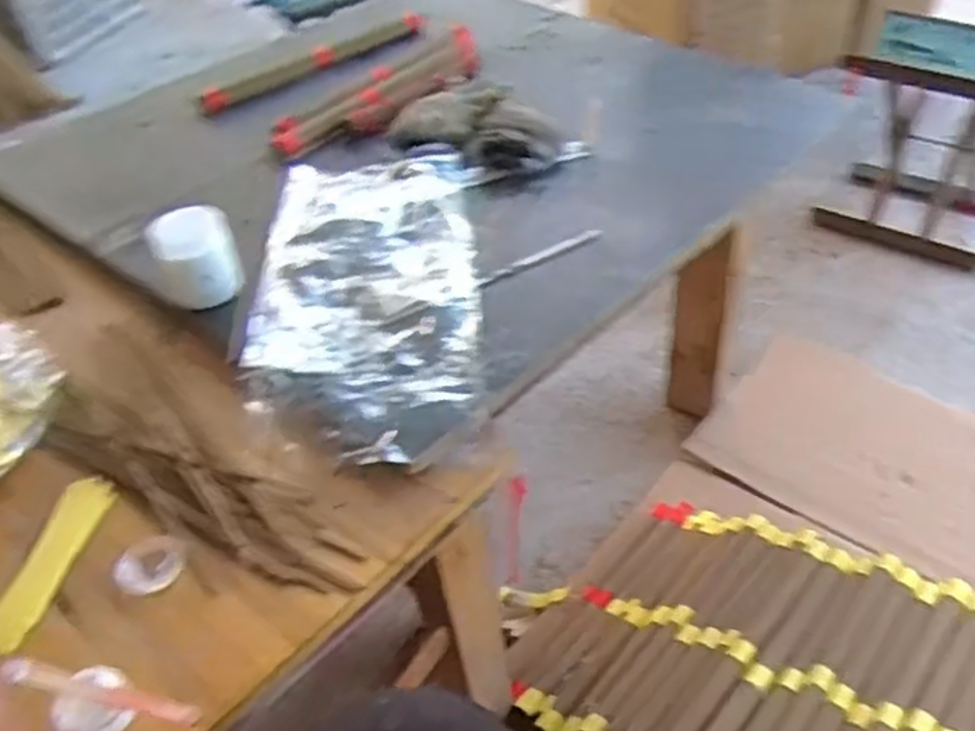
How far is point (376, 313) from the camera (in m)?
0.716
